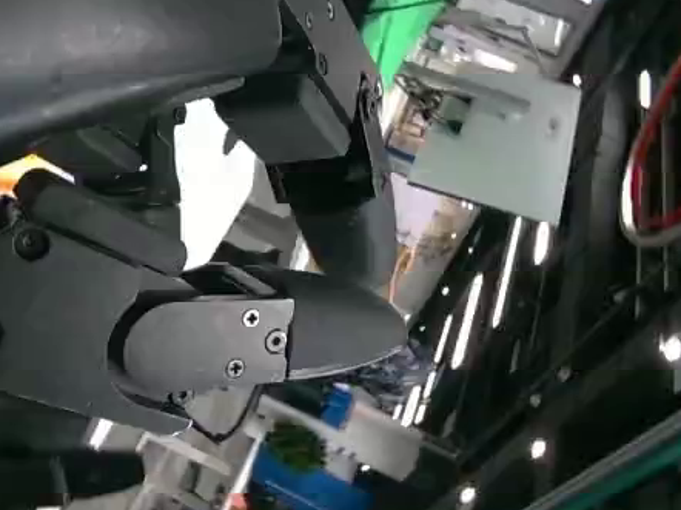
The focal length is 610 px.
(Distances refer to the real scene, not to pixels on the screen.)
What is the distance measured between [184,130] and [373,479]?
17.550ft

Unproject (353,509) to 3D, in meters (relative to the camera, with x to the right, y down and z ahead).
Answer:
(0.104, 2.195, 5.351)

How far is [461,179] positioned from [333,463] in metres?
4.593

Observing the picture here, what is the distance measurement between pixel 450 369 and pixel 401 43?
4488mm

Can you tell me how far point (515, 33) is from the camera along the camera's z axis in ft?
18.376

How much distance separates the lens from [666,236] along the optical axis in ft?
11.298

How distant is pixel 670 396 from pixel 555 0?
4020 millimetres

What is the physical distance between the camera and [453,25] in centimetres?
554.7

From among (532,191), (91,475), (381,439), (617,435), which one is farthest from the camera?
(381,439)

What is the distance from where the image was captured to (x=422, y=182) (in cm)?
139.1

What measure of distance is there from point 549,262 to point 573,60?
90.53 inches

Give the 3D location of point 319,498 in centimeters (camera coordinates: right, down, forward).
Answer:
(-18.7, 209.6, 531.2)

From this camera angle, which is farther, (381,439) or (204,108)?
(381,439)

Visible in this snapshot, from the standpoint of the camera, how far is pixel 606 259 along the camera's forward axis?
414.8 centimetres

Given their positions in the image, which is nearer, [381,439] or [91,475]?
[91,475]

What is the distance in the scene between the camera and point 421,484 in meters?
5.362

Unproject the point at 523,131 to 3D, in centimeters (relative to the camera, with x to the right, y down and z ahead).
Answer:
(43.1, -29.5, 146.4)

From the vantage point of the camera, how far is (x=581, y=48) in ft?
18.947

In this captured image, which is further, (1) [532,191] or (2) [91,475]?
(1) [532,191]

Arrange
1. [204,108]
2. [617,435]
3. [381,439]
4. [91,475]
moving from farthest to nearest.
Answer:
[381,439] > [617,435] > [204,108] > [91,475]

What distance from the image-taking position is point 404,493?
17.821ft

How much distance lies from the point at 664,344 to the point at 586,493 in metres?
0.797

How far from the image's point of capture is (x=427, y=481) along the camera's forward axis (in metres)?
5.282
